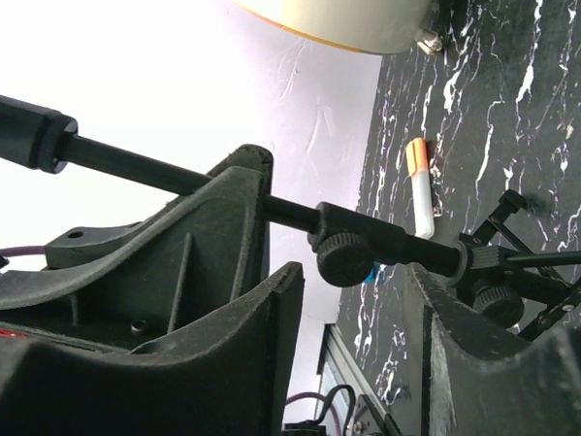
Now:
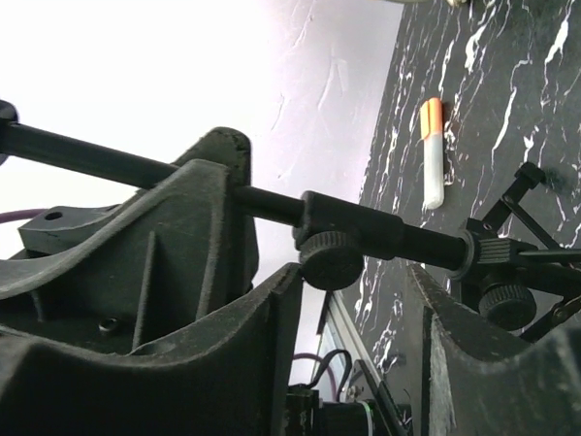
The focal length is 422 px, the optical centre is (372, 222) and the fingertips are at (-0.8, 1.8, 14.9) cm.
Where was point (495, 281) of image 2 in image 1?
[486, 284]
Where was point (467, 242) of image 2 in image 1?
[460, 250]
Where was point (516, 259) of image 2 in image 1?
[504, 264]
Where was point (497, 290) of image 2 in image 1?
[488, 291]
